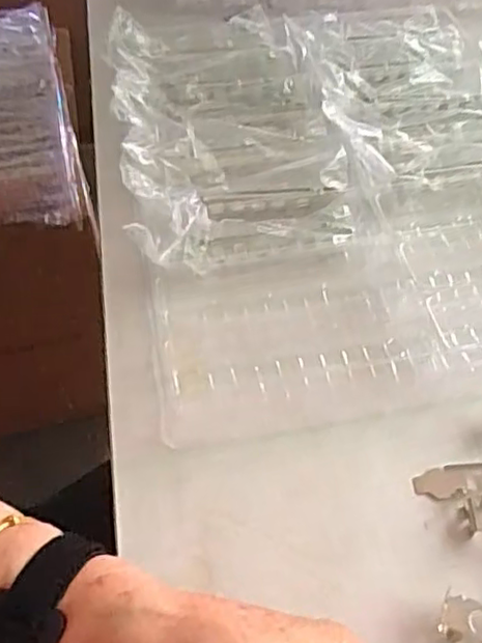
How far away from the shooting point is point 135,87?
1.807 ft

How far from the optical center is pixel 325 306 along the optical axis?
1.472 ft

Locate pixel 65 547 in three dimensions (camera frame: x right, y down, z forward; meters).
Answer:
(-0.074, 0.096, 0.290)

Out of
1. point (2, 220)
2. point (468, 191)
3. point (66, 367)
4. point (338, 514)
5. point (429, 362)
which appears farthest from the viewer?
point (66, 367)

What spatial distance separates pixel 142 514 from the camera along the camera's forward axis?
36.7 cm

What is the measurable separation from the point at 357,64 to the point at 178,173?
0.219 meters

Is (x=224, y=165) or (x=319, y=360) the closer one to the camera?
(x=319, y=360)

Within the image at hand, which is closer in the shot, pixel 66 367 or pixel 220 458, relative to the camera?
pixel 220 458

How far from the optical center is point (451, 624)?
1.050 ft

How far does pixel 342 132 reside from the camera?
507 millimetres

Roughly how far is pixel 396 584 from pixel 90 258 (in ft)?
2.294

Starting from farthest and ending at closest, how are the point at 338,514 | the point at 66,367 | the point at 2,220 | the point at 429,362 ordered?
the point at 66,367, the point at 2,220, the point at 429,362, the point at 338,514

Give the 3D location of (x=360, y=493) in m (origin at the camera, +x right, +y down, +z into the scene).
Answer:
(0.068, 0.097, 0.374)

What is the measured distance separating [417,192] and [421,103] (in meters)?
0.096

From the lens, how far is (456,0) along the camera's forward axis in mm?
693

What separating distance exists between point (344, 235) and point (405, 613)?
0.253 meters

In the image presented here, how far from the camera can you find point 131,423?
40.7 centimetres

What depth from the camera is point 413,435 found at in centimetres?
39.7

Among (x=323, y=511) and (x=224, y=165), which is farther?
(x=224, y=165)

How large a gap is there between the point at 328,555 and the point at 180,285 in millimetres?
203

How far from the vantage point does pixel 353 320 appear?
44.6 cm

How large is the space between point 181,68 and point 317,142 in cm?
15.8

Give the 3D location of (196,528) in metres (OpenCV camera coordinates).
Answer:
(-0.023, 0.111, 0.363)
